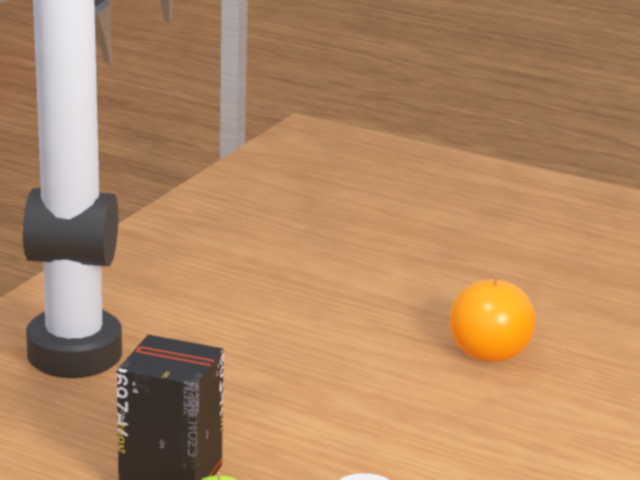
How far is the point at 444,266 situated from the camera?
1.965 m

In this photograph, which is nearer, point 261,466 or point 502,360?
point 261,466

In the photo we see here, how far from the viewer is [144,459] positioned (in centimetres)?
152.3

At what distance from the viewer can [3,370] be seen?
172.5 cm

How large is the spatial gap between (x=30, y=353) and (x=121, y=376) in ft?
0.834

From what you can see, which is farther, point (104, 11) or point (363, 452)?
point (104, 11)

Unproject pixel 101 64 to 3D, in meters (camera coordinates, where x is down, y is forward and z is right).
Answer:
(-0.452, 4.658, -0.563)

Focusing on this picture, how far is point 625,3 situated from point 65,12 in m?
3.910

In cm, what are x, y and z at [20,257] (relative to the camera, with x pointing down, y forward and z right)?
(3.5, 361.1, -59.8)

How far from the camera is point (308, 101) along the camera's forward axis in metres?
4.465

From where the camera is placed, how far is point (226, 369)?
1.742 metres

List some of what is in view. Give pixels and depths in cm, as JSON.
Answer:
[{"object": "box", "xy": [170, 411], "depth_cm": 149.5}]

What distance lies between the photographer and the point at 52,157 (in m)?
1.637

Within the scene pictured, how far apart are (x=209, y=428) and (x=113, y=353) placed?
0.744ft

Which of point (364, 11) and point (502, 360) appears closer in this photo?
point (502, 360)

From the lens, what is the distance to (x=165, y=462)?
1517 millimetres

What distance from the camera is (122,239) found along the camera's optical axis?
2.000m

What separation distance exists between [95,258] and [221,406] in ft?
0.693
